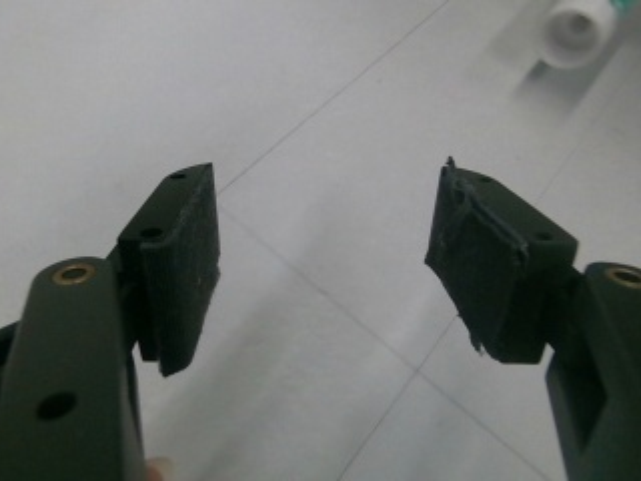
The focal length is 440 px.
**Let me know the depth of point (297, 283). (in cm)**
14.8 cm.

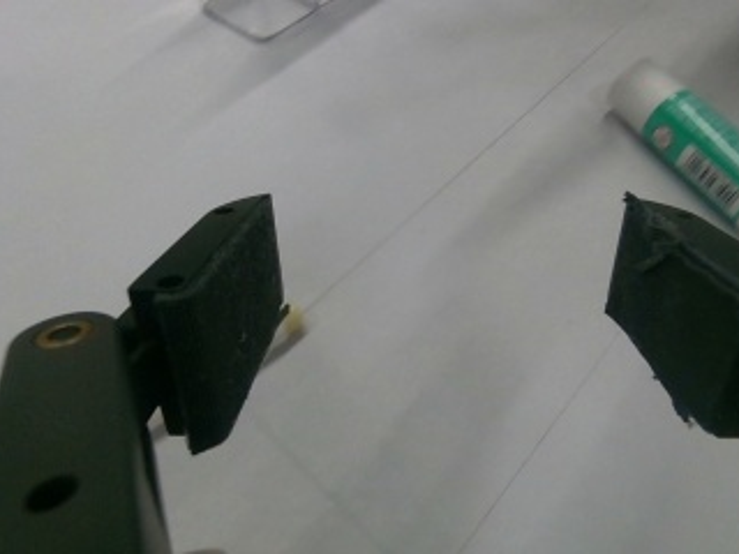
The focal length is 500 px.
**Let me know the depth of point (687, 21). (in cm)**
26.6 cm.

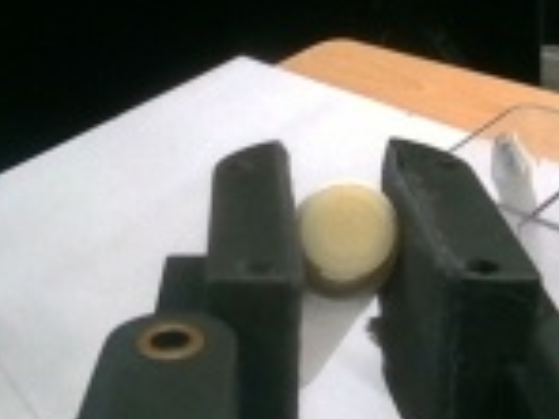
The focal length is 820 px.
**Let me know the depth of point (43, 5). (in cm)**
106.6 cm.

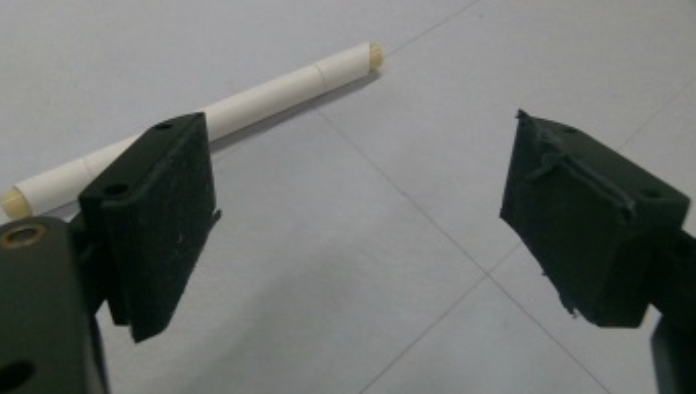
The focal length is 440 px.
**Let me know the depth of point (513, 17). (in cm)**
20.7 cm.

